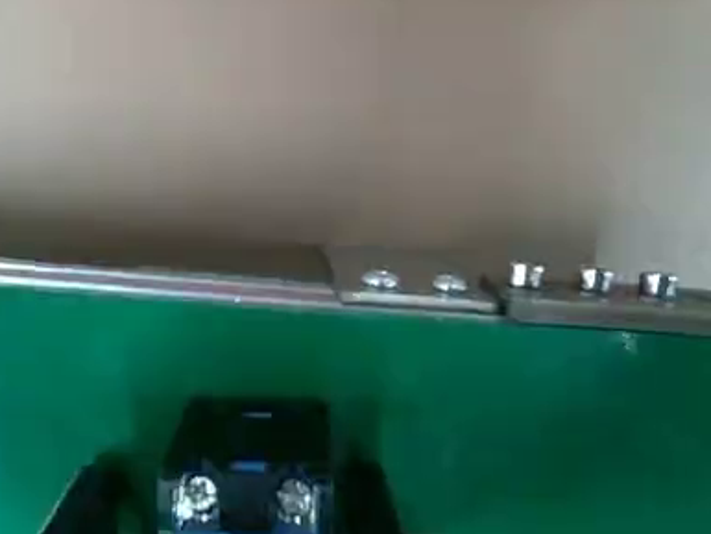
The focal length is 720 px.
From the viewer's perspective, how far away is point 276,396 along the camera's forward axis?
0.150m

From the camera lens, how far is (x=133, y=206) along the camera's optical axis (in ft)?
0.679

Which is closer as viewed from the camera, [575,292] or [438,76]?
[575,292]

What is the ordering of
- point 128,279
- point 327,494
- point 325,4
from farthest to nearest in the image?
1. point 325,4
2. point 128,279
3. point 327,494

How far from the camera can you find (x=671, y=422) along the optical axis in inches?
6.18

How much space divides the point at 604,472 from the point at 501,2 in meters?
0.128

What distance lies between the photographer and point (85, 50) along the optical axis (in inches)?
7.79

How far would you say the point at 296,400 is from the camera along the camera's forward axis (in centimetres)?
14.9

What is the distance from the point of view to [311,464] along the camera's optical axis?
0.125 metres

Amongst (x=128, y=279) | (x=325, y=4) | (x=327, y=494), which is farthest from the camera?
(x=325, y=4)

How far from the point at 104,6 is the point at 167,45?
0.069 feet

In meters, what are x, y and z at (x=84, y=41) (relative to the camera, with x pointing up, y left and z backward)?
(0.065, 0.079, -0.197)

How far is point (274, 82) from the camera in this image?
204 mm

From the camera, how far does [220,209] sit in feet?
0.687

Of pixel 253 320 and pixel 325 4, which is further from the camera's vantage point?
pixel 325 4

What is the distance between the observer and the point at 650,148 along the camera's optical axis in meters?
0.217

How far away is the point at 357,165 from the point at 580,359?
88 mm

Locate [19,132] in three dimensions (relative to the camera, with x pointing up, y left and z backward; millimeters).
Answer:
(40, 99, -200)

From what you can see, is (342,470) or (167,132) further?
(167,132)

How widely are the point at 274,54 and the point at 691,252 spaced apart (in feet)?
0.447

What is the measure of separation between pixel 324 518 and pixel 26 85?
0.497 ft

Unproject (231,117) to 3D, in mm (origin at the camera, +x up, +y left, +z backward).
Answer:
(44, 36, -205)

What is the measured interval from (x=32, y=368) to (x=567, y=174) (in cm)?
15.6
